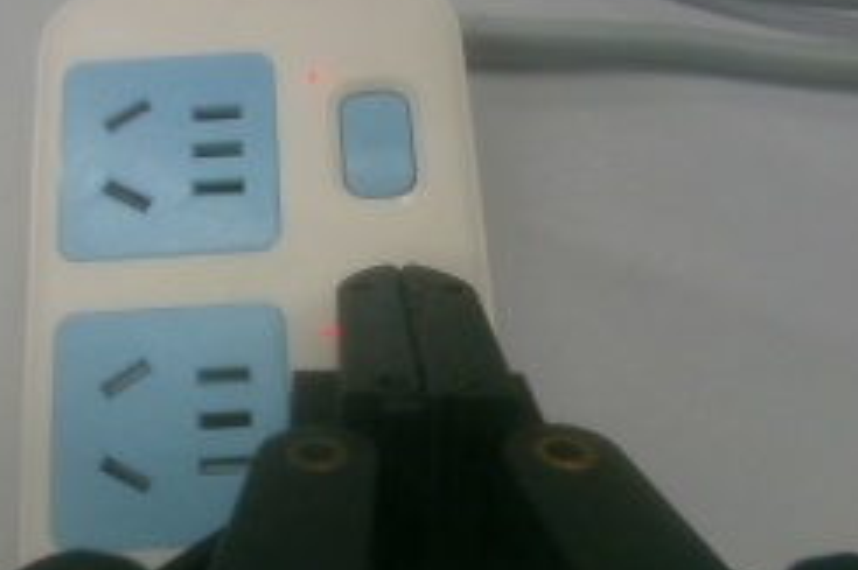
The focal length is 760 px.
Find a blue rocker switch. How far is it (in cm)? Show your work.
Pixel: (376, 141)
Edges: (341, 145), (411, 145)
Size in pixels = 411 − 341 = 70 px
True size ≈ 1.1 cm
Depth = focal length × true size / size in pixels = 760 × 1.1 / 70 = 11.9 cm
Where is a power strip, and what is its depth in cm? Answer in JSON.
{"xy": [169, 264], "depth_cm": 11.5}
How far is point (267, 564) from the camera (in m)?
0.06
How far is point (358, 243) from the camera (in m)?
0.12
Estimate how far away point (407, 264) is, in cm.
11.6
